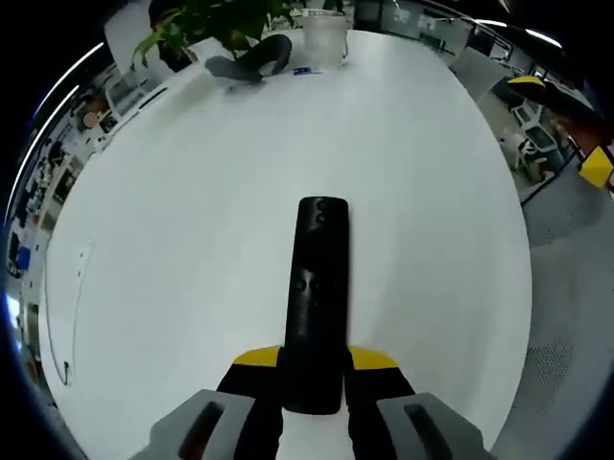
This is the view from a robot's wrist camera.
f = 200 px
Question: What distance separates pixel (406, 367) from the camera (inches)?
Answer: The distance from the camera to pixel (406, 367) is 4.6 in.

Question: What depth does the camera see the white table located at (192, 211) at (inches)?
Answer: Relative to the camera, the white table located at (192, 211) sits at a depth of 6.7 in.

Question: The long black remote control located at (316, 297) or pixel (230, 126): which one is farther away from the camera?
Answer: Between the long black remote control located at (316, 297) and pixel (230, 126), the one lying at greater depth is pixel (230, 126).

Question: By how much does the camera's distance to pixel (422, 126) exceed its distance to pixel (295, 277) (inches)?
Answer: Relative to pixel (295, 277), pixel (422, 126) is further back by 3.5 in.

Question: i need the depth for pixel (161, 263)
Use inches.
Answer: As far as I can tell, pixel (161, 263) is 6.0 in from the camera.

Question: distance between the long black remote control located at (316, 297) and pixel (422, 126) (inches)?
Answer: The 3D distance between the long black remote control located at (316, 297) and pixel (422, 126) comes to 10.1 in.

